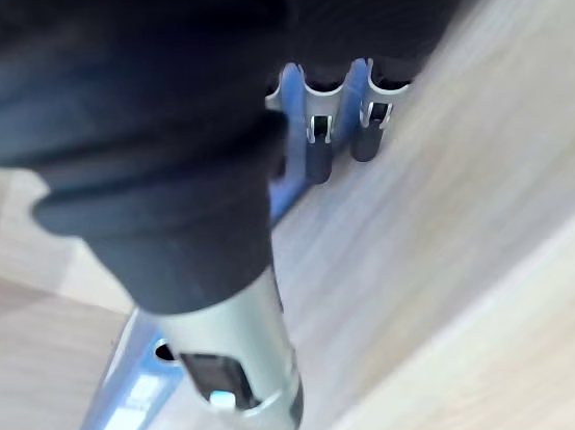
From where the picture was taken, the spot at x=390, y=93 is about 139 mm away.
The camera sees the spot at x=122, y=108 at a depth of 44 mm.
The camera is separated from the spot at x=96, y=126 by 44 mm.
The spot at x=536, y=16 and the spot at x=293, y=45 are 120 mm apart.
